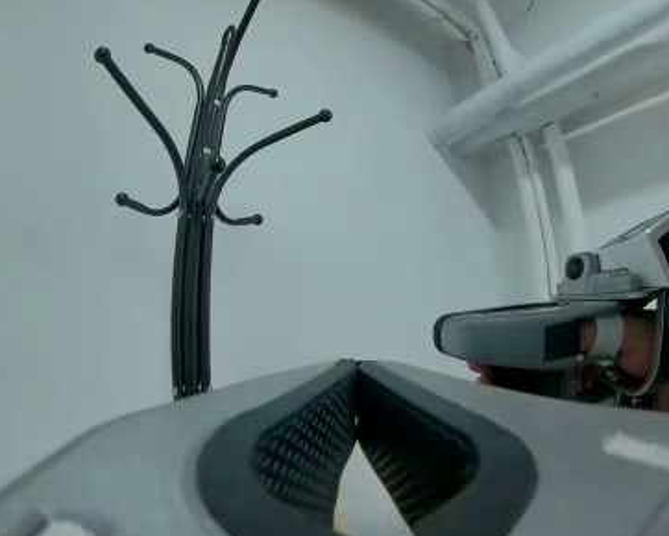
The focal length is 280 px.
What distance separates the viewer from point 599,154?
0.965m

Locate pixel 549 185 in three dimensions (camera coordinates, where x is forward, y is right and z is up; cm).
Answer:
(117.9, 112.3, 39.8)

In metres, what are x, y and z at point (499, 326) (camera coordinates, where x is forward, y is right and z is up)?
(0.149, 0.096, -0.037)

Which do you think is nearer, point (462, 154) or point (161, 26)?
point (161, 26)

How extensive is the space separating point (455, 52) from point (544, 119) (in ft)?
2.685

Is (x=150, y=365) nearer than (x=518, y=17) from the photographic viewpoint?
Yes

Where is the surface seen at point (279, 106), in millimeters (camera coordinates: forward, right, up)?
(835, -191, 539)

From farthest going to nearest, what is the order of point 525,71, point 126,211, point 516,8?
point 516,8, point 525,71, point 126,211

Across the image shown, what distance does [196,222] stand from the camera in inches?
14.77

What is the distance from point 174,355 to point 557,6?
2.093 m

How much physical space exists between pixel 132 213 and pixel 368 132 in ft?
2.811

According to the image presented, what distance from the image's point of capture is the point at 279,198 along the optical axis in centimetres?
82.1

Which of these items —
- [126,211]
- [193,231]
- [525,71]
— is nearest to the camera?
[193,231]

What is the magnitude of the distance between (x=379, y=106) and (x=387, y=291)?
0.767 metres

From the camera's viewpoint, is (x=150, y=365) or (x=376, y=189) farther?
(x=376, y=189)

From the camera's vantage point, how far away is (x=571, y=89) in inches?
31.48

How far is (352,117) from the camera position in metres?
0.967

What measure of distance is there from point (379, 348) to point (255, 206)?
0.625 meters

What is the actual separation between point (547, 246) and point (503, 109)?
0.667m

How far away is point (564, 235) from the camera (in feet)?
3.707

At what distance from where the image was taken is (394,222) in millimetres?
1028

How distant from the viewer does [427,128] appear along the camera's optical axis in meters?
1.177

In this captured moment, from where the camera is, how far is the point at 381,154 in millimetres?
1023
